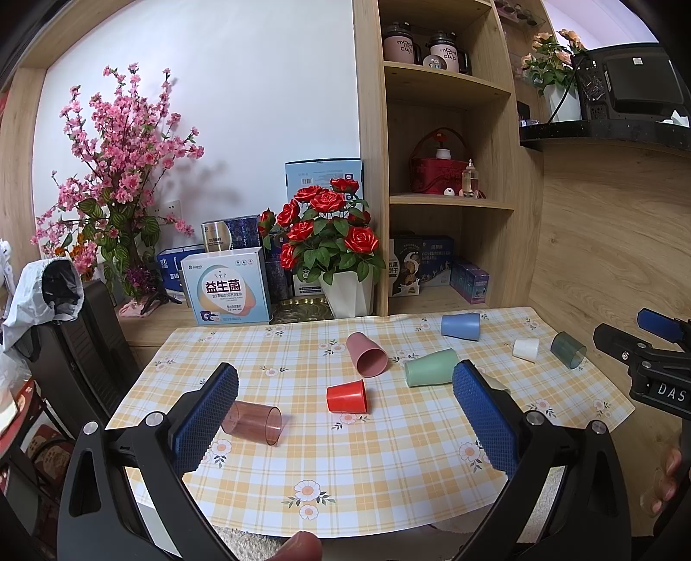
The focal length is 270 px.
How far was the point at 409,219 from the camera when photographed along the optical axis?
102.1 centimetres

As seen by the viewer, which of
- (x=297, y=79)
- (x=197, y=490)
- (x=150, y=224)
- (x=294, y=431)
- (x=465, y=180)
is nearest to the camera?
(x=197, y=490)

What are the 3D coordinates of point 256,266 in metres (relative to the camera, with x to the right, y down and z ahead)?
(-0.266, -0.061, 0.778)

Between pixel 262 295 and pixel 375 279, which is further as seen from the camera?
pixel 262 295

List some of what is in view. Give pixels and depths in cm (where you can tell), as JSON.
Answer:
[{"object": "clear brown cup", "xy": [253, 422]}, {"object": "green cup", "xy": [430, 368], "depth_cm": 49.5}, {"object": "blue cup", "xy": [461, 327], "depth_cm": 64.5}, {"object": "dark teal cup", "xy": [568, 350], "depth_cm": 48.3}, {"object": "small white cup", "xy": [526, 348], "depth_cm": 52.9}, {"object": "pink cup", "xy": [366, 355]}]

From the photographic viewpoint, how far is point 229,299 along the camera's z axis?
2.654ft

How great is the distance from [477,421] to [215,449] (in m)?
0.462

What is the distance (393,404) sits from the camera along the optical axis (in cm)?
47.6

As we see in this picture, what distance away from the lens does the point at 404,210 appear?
1.006m

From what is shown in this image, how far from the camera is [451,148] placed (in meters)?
0.889

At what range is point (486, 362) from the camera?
566mm

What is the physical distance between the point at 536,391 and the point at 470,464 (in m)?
0.257

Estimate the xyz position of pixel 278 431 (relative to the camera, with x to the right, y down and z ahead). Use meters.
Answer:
(-0.114, 0.252, 0.405)

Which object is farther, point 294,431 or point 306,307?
point 306,307

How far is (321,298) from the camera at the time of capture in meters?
0.982

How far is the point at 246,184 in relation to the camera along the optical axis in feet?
3.115

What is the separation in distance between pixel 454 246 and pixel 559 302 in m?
0.533

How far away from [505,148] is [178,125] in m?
1.250
